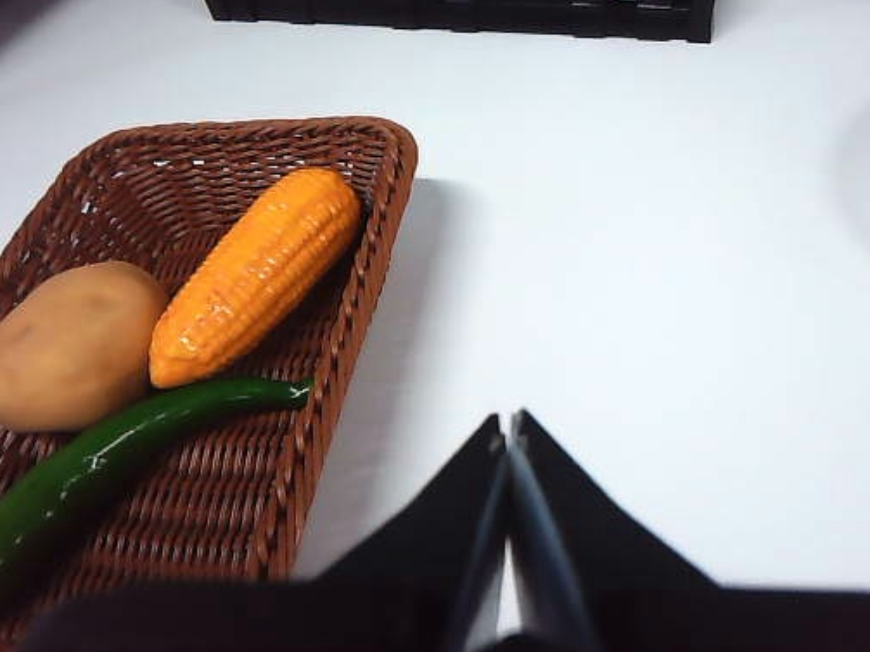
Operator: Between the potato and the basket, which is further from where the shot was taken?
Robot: Comparing the potato and the basket, the more distant object is the basket.
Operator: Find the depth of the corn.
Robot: From where the picture was taken, the corn is about 13.5 inches away.
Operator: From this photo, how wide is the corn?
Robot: The corn is roughly 1.7 inches across.
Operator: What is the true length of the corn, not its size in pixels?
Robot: The estimate for the length of the corn is 5.0 inches.
